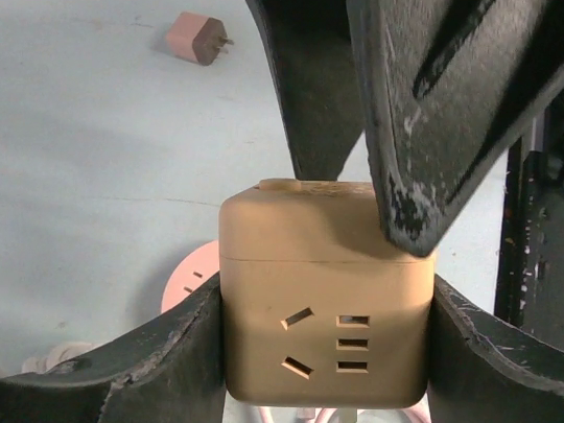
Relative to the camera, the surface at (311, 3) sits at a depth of 17.6 centimetres.
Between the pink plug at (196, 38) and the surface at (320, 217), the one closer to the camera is the surface at (320, 217).
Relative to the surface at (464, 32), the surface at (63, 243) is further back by 30.6 centimetres.
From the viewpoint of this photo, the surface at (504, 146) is 9.3 centimetres away.
